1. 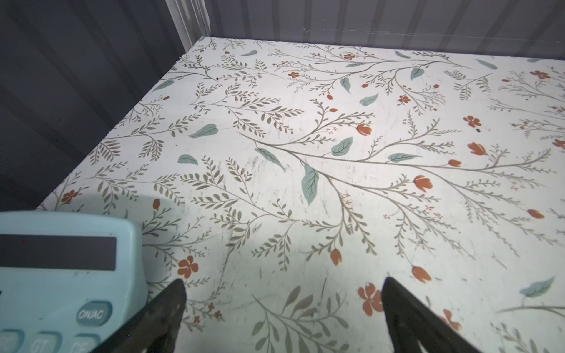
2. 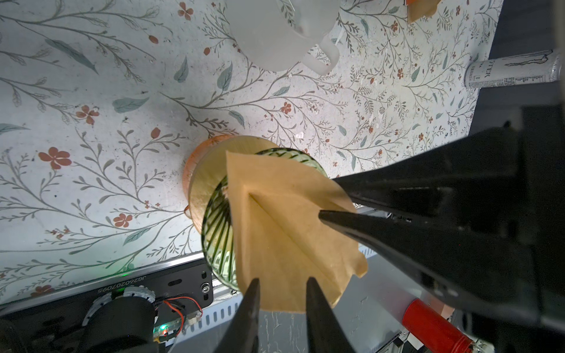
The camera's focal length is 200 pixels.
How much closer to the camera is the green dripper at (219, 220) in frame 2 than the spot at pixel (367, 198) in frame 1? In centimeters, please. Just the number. 5.5
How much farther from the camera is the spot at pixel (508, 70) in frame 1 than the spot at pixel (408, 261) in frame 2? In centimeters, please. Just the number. 17.8
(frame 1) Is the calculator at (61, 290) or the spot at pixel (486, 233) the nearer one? calculator at (61, 290)
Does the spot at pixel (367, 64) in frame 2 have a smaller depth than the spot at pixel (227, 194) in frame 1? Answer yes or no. No.
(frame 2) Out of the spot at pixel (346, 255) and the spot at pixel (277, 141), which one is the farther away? spot at pixel (277, 141)
